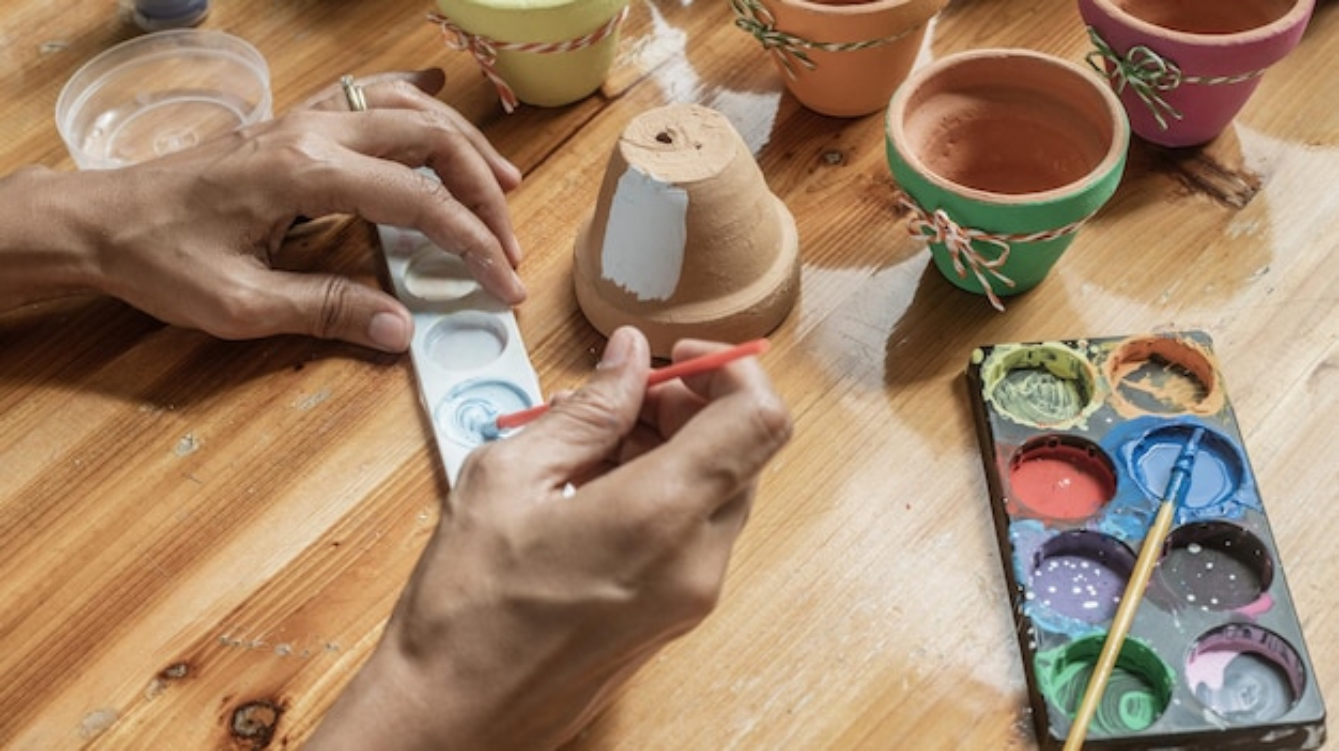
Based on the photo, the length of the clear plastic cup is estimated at 8.6 cm.
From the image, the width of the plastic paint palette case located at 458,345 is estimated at 3.8 cm.
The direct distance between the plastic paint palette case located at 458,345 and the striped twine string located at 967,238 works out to 18.0 cm.
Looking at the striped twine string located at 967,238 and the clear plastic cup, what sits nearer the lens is the striped twine string.
